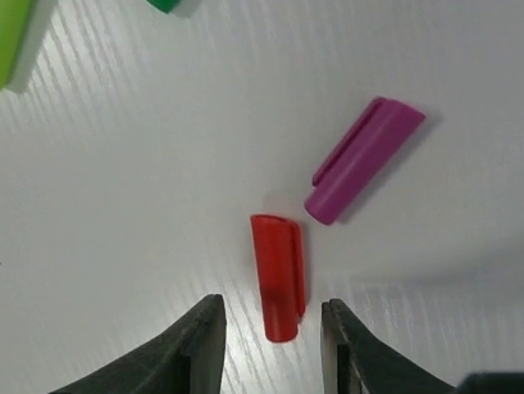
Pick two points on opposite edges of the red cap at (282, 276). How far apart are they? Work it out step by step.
Physical size ≈ 1.4 cm
Endpoints: (259, 279), (302, 274)
Size in pixels = sqrt((302 - 259)^2 + (279 - 274)^2) = 43 px
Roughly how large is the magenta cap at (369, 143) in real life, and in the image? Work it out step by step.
Physical size ≈ 4.0 cm
Endpoints: (309, 213), (403, 104)
Size in pixels = sqrt((403 - 309)^2 + (213 - 104)^2) = 144 px
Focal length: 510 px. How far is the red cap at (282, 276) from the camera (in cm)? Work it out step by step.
Distance = focal length * physical size / size in pixels = 510 * 1.4 / 43 = 16.6 cm
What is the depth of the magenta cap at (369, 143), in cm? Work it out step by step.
Distance = focal length * physical size / size in pixels = 510 * 4.0 / 144 = 14.2 cm
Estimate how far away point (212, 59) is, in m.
0.149
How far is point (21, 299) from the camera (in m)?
0.183
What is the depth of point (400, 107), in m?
0.136
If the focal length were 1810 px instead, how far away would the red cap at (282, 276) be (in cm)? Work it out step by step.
Distance = focal length * physical size / size in pixels = 1810 * 1.4 / 43 = 58.9 cm
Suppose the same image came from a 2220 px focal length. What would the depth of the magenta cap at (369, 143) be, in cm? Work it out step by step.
Distance = focal length * physical size / size in pixels = 2220 * 4.0 / 144 = 61.7 cm
